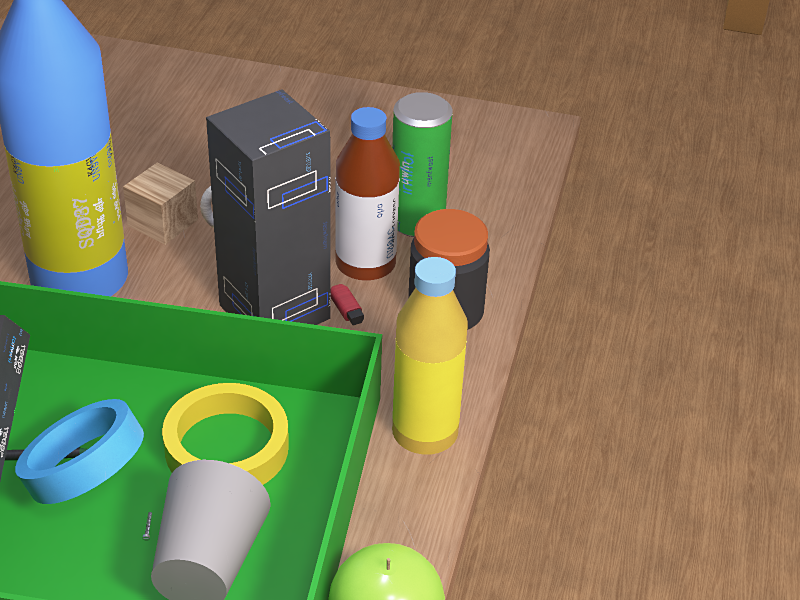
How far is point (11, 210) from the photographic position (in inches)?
53.93

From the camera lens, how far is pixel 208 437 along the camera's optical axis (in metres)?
1.158

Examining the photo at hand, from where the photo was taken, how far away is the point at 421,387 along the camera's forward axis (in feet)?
3.626

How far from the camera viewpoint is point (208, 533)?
39.39 inches

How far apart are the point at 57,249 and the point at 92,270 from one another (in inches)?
1.52

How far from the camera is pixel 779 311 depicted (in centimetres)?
222.1

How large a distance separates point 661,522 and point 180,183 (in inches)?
35.03

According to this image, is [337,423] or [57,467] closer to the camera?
[57,467]

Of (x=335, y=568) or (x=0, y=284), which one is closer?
(x=335, y=568)

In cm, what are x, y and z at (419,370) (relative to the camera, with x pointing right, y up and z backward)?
(1.5, -5.4, -109.4)

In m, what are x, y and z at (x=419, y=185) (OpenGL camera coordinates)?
(0.018, 0.105, -1.312)

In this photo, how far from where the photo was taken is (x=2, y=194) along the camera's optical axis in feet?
4.553

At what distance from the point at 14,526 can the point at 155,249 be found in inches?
13.29

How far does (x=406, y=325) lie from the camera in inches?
42.51

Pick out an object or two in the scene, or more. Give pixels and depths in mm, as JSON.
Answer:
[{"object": "bottle", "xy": [429, 361], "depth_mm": 1085}, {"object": "cup", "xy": [207, 529], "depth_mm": 1002}]

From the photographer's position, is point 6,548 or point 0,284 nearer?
point 6,548

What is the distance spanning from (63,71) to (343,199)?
27.0cm

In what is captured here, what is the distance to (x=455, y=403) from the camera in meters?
1.131
